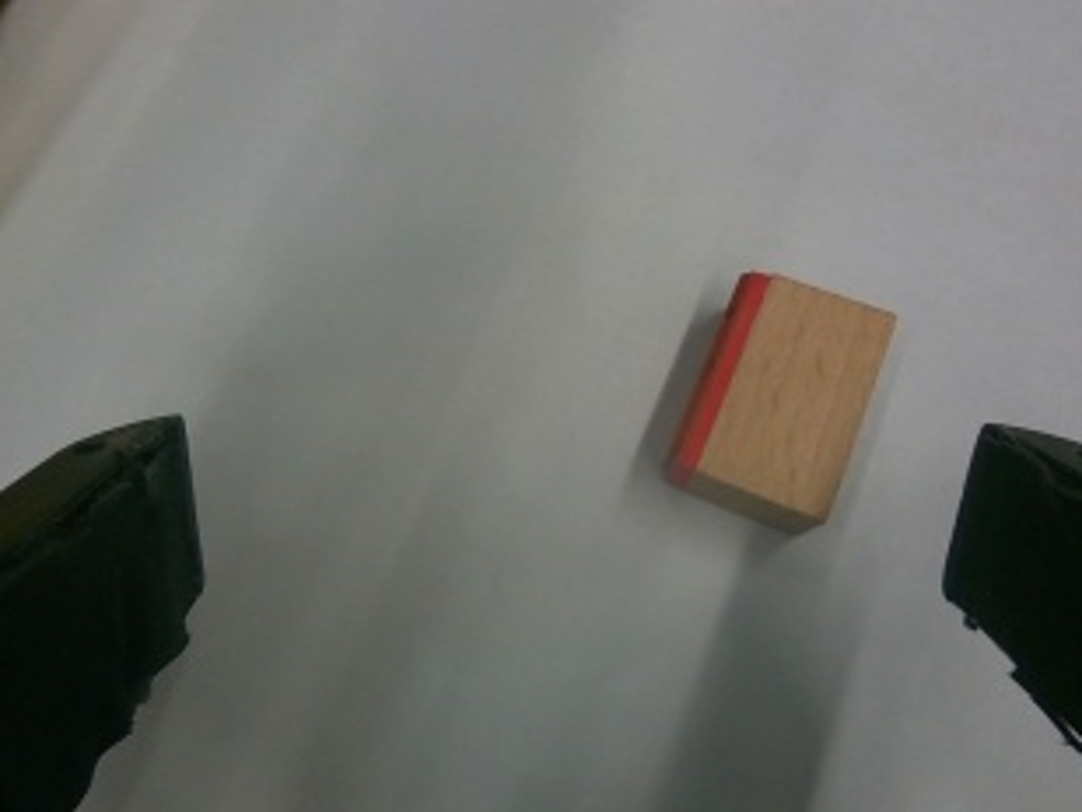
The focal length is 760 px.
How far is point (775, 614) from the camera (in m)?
0.121
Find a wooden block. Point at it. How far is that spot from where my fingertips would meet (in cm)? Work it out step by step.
Where the fingertips would meet: pixel (565, 471), depth ~ 11.4 cm
Wooden block: pixel (782, 400), depth ~ 11.5 cm
Ahead = object depth - fingertip depth = 11.5 - 11.4 = 0.1 cm
Right of the fingertips ~ 3.3 cm
Down from the fingertips ~ -1.0 cm
Total distance = sqrt(ahead**2 + right**2 + down**2) = sqrt(0.1**2 + 3.3**2 + (-1.0)**2) = 3.4 cm
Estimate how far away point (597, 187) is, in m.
0.144
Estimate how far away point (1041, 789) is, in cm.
11.1
